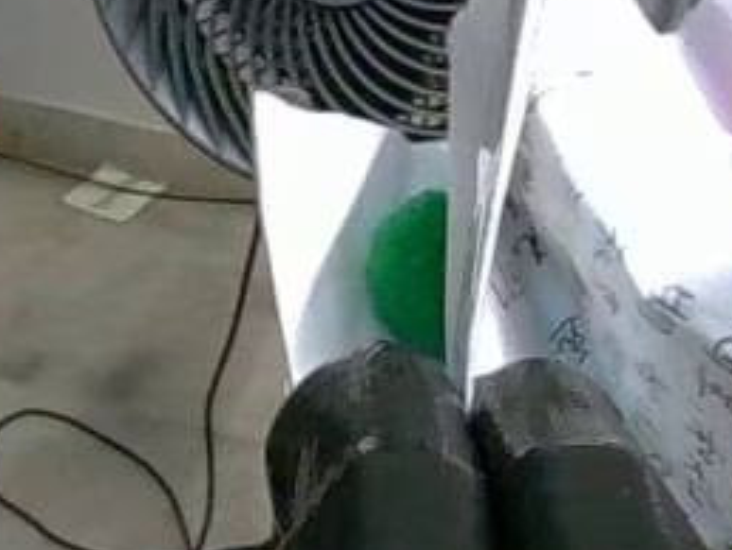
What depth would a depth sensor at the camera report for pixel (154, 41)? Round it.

56 cm

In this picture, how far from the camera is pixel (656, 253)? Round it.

11 cm

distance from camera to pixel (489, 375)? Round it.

11 cm

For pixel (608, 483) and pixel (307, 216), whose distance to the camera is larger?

pixel (307, 216)

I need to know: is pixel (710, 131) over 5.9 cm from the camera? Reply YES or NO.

YES

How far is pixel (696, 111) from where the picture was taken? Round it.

12 cm

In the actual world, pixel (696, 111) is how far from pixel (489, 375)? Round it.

4 cm

